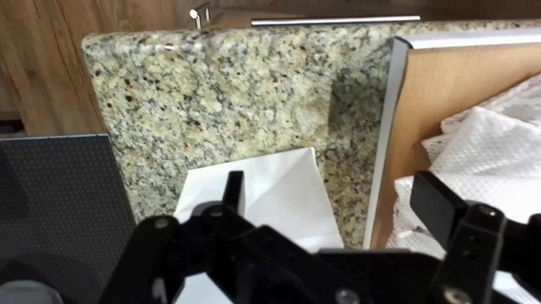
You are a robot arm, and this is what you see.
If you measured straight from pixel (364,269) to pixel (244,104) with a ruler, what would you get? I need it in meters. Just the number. 0.255
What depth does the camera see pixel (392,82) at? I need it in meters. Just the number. 0.309
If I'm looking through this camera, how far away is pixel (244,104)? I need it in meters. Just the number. 0.324
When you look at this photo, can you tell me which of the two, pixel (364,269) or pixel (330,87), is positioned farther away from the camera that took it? pixel (330,87)
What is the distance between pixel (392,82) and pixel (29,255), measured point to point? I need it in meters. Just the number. 1.971
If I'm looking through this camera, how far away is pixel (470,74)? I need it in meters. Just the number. 0.321
